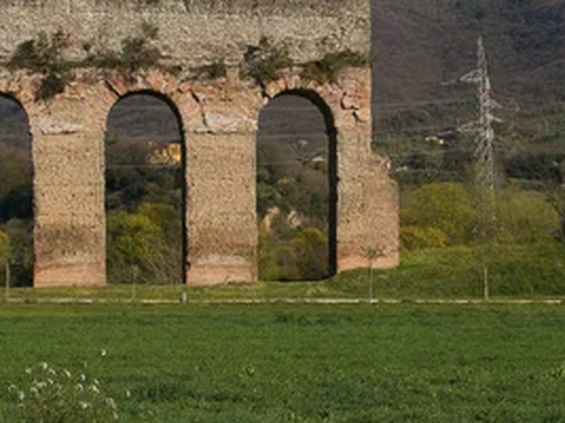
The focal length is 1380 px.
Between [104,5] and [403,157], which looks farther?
[403,157]

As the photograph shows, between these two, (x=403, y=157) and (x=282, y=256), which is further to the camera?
(x=403, y=157)

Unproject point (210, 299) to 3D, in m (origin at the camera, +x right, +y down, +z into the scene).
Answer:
(-1.42, 1.74, 27.27)

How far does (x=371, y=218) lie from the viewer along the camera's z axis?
30751 millimetres

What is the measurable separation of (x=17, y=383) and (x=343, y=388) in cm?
309

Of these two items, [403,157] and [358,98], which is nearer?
[358,98]

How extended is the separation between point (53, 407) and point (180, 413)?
162 centimetres

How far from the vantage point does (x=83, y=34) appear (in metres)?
30.1

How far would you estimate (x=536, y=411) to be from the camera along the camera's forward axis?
36.6ft

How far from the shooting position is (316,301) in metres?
27.1

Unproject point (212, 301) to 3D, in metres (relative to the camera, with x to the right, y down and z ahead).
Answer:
(-1.35, 1.75, 26.80)

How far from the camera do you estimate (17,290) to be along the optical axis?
28.7 metres

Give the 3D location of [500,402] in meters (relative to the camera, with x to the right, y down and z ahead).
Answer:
(1.88, 1.65, 11.82)

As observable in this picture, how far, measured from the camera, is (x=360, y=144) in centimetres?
3060

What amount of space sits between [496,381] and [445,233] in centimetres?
3521

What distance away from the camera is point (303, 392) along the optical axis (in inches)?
495

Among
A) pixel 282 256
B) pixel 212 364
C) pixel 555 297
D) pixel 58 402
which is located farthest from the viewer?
pixel 282 256

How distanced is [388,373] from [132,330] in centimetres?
636

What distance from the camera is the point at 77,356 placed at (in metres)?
16.1

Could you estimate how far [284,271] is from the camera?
43049 mm

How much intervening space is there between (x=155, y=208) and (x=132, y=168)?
12486 mm

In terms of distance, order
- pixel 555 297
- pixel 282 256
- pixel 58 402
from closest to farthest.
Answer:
pixel 58 402 → pixel 555 297 → pixel 282 256

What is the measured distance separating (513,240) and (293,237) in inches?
453
